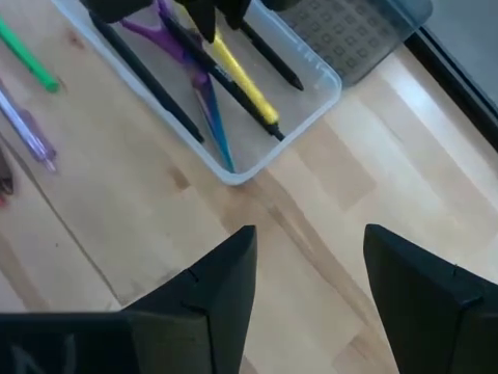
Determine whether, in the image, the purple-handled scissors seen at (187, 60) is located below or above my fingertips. In the image, the purple-handled scissors seen at (187, 60) is above the fingertips.
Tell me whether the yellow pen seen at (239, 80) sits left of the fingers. Yes.
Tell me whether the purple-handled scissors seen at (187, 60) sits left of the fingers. Yes.
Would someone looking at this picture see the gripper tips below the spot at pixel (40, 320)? No.
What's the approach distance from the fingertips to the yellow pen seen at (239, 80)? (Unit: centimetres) About 20.0 centimetres.
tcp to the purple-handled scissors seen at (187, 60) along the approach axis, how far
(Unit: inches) 8.1 inches along the approach axis.
